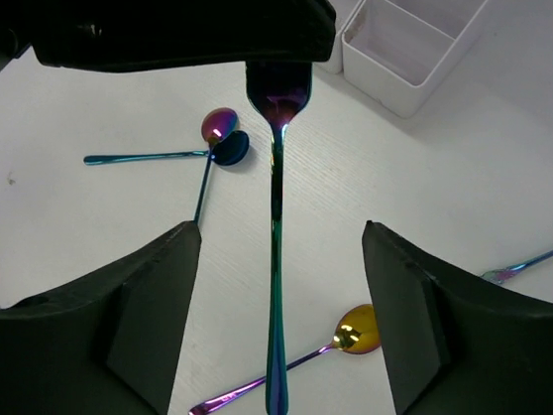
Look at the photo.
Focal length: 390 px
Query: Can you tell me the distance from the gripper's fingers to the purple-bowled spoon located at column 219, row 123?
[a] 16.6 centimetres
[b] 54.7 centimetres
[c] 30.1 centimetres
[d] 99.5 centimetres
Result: c
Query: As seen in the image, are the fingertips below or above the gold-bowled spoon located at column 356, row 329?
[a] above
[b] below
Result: a
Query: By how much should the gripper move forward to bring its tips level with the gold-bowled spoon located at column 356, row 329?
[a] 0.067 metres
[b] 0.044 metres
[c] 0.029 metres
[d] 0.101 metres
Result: b
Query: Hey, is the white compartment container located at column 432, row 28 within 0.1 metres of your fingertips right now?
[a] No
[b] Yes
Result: a
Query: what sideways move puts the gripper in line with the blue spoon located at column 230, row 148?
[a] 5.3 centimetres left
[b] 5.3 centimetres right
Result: a
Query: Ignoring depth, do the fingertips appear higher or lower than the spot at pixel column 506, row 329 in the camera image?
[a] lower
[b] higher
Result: b
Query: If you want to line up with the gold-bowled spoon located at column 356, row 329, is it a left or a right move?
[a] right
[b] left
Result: a
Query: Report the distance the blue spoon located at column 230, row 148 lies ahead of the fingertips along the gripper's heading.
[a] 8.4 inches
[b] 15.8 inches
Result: a
